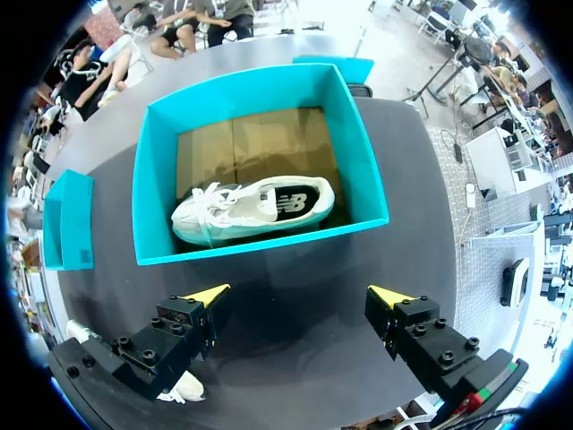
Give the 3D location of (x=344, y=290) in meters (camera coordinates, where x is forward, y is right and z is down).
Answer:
(0.355, 0.090, 0.142)

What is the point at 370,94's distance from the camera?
87.6 cm

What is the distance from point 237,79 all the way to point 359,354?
0.62 meters

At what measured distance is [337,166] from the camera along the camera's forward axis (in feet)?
1.23

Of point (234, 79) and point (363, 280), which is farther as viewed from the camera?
point (363, 280)

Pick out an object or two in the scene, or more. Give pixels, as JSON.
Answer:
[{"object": "white lace-up sneaker", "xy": [255, 209]}]

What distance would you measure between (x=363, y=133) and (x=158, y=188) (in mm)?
367

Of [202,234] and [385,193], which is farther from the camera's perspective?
[385,193]

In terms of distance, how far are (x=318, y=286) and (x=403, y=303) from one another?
0.968ft

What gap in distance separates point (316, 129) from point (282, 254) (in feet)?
0.91

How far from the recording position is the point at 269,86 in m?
0.30

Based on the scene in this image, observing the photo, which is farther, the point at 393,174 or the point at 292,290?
the point at 393,174

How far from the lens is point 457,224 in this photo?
1.21 m

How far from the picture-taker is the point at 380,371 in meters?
0.34

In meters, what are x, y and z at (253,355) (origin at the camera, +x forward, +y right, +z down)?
(0.327, -0.100, 0.296)

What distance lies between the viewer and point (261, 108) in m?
0.36

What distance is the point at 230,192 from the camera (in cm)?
26.9

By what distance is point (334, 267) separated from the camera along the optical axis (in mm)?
358
